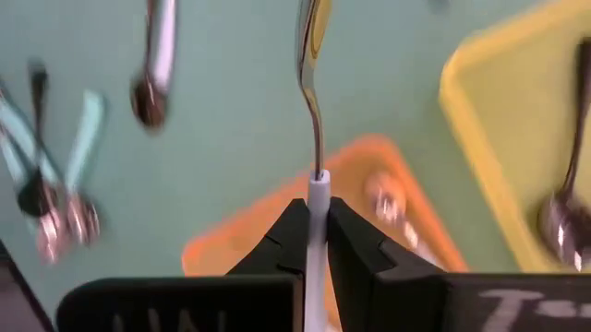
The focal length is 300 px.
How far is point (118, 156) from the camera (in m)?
0.320
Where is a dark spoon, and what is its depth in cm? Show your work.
Location: (38, 195)
Endpoints: (36, 63), (36, 218)
Size in pixels = 218 - 63 = 155 px
Real size: about 17.9 cm
Distance = focal length * real size / size in pixels = 300 * 17.9 / 155 = 34.6 cm
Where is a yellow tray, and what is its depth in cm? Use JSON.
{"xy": [508, 77], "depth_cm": 23.3}
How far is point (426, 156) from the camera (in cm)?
25.1
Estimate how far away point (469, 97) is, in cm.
24.0
